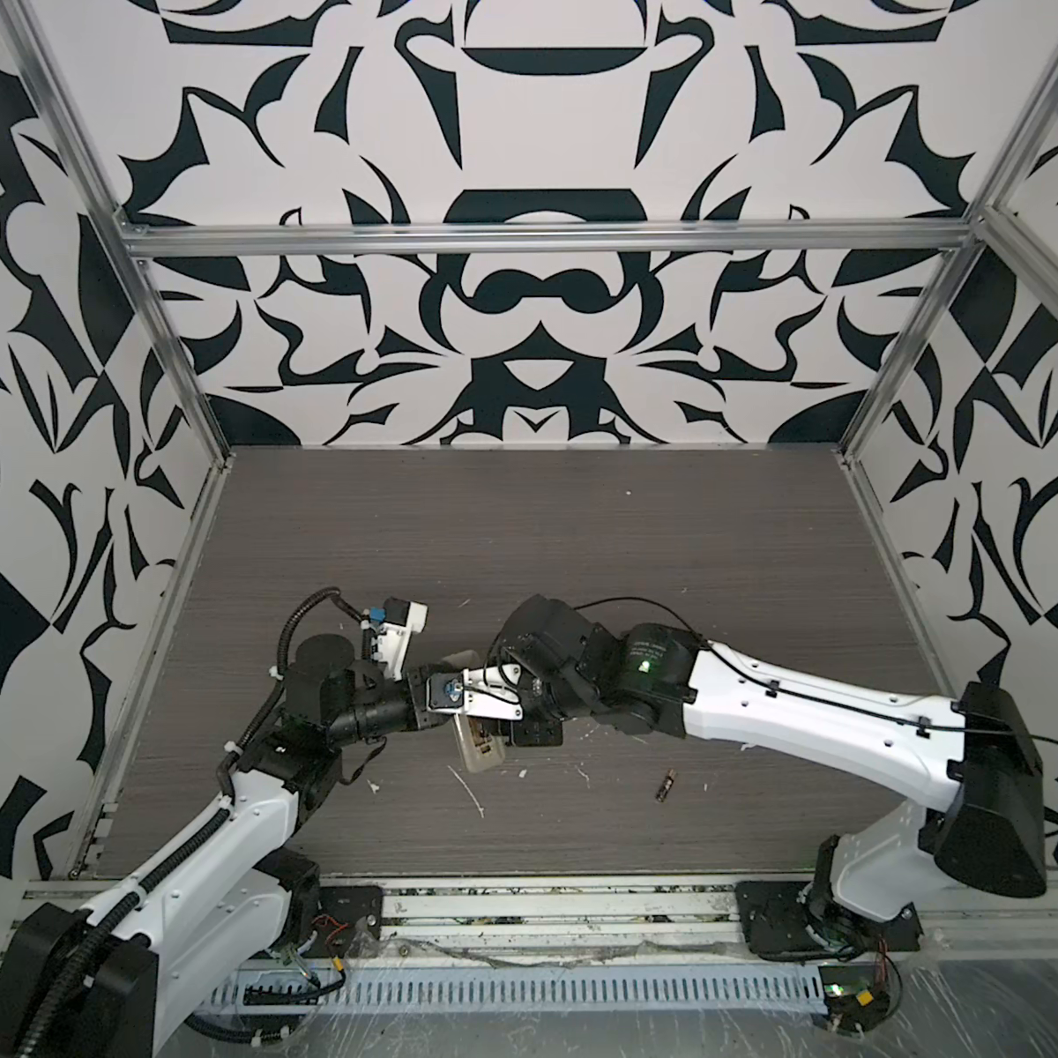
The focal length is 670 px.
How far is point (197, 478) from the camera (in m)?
1.239
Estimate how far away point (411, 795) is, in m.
0.854
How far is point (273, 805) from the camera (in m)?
0.571
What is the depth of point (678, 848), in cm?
81.0
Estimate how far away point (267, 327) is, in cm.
107.2
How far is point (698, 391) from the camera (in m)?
1.184
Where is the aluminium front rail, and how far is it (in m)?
(909, 922), 0.749 m
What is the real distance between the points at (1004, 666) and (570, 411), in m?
0.753
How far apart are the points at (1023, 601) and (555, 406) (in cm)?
74.3
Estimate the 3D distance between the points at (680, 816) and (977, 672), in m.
0.499
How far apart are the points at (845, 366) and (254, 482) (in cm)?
106.9
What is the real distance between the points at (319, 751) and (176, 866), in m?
0.181
